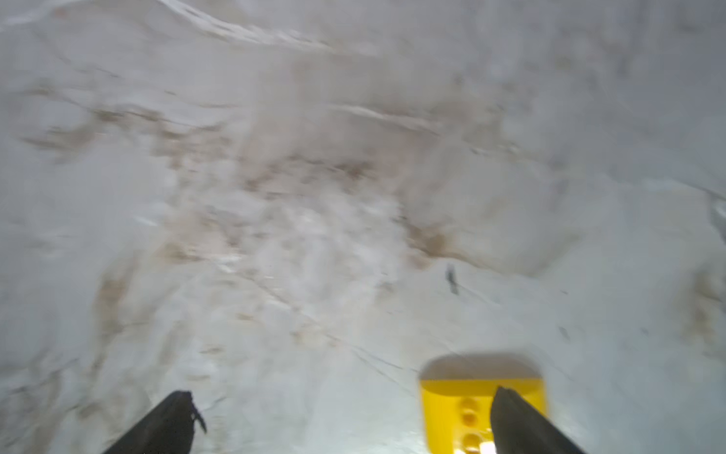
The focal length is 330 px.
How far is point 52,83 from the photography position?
246 millimetres

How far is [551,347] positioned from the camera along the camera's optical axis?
17.7 cm

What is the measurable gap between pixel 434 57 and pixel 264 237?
0.144 metres

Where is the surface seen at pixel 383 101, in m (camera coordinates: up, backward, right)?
(0.070, -0.195, 0.012)

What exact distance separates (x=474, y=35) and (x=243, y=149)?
154mm

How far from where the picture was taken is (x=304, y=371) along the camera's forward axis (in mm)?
203

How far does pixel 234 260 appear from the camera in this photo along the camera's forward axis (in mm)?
213

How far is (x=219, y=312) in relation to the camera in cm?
21.5

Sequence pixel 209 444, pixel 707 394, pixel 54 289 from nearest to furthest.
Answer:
pixel 707 394 → pixel 209 444 → pixel 54 289

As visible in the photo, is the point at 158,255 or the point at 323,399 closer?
the point at 323,399

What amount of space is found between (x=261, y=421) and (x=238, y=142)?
17.0 centimetres

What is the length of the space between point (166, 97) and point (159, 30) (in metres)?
0.047

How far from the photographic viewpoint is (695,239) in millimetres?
166

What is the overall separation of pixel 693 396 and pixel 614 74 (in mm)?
150

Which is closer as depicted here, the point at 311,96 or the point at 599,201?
the point at 599,201

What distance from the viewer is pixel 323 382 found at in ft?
0.659

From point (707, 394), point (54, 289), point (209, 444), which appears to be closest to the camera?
point (707, 394)

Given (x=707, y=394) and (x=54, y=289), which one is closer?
(x=707, y=394)

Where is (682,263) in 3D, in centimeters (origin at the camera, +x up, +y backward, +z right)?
(-1.6, -16.7, 15.3)

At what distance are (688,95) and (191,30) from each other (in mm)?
292

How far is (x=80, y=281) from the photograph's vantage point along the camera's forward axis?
9.38 inches

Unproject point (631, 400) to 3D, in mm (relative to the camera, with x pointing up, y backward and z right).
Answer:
(-79, -170, 131)

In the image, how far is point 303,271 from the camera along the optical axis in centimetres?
20.4
